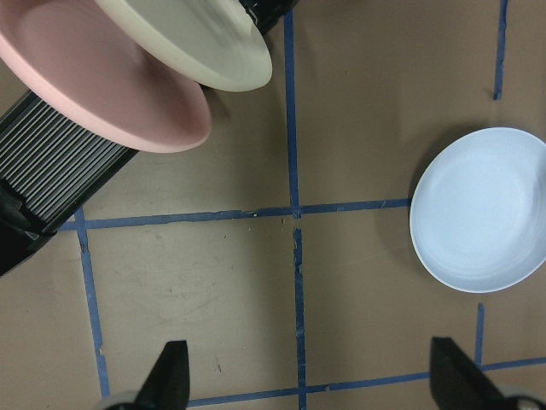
range to the plate near <479, 211> from gripper tips: 16 in
